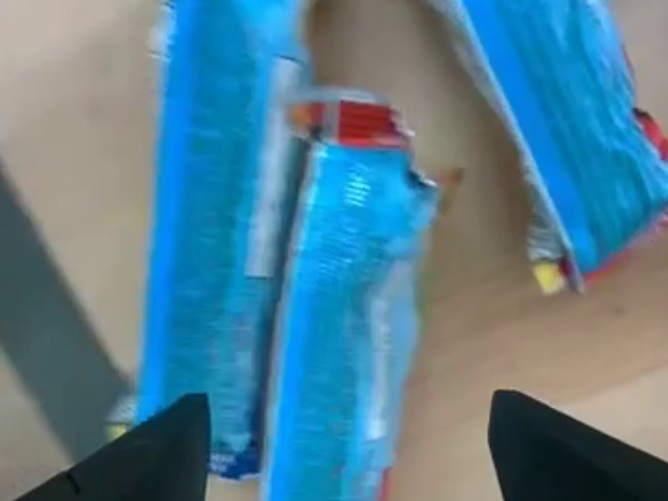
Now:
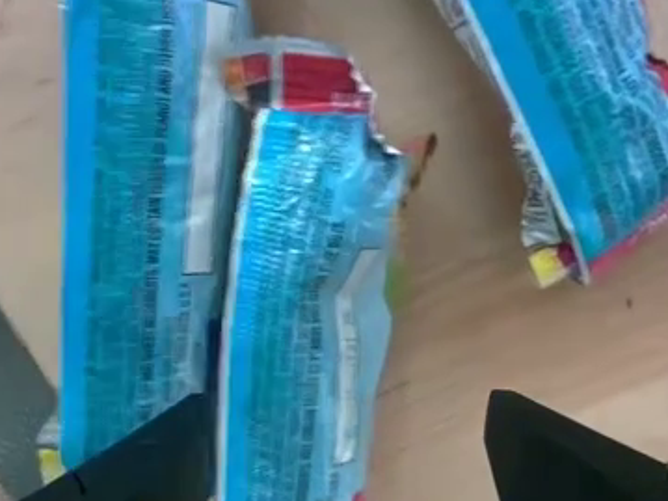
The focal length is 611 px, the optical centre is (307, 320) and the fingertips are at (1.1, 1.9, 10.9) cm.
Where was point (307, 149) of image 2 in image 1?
[357, 178]
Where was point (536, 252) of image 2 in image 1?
[541, 266]
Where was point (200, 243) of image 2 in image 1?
[262, 252]
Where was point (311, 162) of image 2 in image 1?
[359, 188]
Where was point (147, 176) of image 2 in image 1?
[223, 196]
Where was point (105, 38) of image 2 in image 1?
[196, 85]
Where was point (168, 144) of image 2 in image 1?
[241, 171]
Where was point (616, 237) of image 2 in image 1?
[607, 254]
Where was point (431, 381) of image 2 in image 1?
[449, 375]
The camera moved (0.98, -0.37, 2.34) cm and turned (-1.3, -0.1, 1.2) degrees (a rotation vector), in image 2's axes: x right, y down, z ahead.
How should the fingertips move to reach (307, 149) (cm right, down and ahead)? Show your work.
Same point in image 1: (357, 178)
Lens distortion: small
Corrected for the turn = (357, 178) rotated by (1.3, 0.1, -1.2) degrees = (355, 162)
Parallax in x = 355 - 307 = 48 px
Pixels from centre = 355 - 307 = 48 px
Depth = (focal length × move right - pixels from centre × move ahead) / parallax = (611 × 0.98 - 48 × 2.34) / 48 = (598.78 - 112.32) / 48 = 486.46 / 48 = 10.1 cm
Right of the camera = (x - centre x) × depth / focal length = (307 - 307) × 10.1 / 611 = 0.0 cm
Down from the camera = (y - centre y) × depth / focal length = (149 - 320) × 10.1 / 611 = -2.8 cm
From the fingertips = (right, down, depth) - fingertips = (0.0, -2.8, 10.1) - (1.1, 1.9, 10.9) = (-1.1, -4.7, -0.8) cm
Between the fingers? no
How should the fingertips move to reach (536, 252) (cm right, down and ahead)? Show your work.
Same point in image 1: (541, 266)
Lens distortion: small
Corrected for the turn = (541, 266) rotated by (1.3, 0.1, -1.2) degrees = (541, 247)
Parallax in x = 541 - 536 = 5 px, too small to triangulate
Estimated depth ≈ 11.7 cm
Right of the camera = (x - centre x) × depth / focal length = (536 - 307) × 11.7 / 611 = 4.4 cm
Down from the camera = (y - centre y) × depth / focal length = (252 - 320) × 11.7 / 611 = -1.3 cm
From the fingertips = (right, down, depth) - fingertips = (4.4, -1.3, 11.7) - (1.1, 1.9, 10.9) = (3.3, -3.2, 0.8) cm
Between the fingers? no
